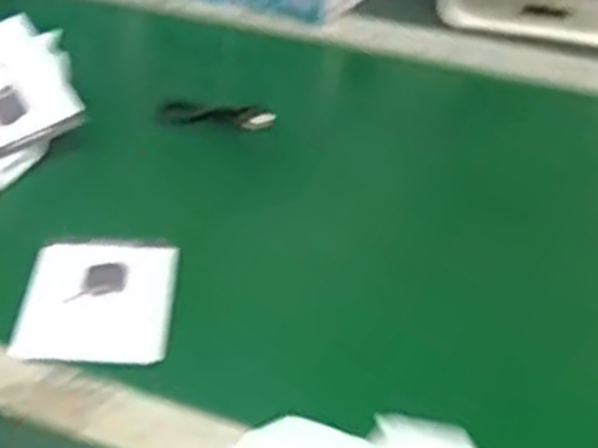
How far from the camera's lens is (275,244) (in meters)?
0.792

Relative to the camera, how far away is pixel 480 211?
30.47 inches

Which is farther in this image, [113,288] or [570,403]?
[570,403]

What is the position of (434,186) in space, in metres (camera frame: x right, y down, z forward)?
(0.105, -0.029, 0.782)

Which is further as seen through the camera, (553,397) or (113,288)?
(553,397)

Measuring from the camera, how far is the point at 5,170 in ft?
1.977

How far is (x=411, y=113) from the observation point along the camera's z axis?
0.788 meters

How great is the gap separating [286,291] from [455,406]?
0.510 feet

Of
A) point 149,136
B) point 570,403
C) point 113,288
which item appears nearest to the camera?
point 113,288

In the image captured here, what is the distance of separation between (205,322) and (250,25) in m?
0.247

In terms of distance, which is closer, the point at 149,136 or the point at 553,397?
the point at 553,397

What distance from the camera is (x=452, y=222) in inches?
30.64

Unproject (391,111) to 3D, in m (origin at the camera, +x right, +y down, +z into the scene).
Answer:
(0.072, -0.088, 0.790)

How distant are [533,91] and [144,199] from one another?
312 millimetres

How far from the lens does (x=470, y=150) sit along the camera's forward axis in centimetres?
77.6

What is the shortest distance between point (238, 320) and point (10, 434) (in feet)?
1.190

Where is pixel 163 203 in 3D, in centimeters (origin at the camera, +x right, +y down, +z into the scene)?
(-10.9, -1.6, 79.9)

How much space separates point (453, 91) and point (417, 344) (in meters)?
0.197

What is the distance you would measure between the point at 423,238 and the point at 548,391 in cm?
14.6

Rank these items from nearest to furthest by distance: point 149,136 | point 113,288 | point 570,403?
point 113,288 < point 570,403 < point 149,136

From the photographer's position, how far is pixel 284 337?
0.783 meters

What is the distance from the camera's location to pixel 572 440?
0.737 metres

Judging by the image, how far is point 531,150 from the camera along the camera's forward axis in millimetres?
765
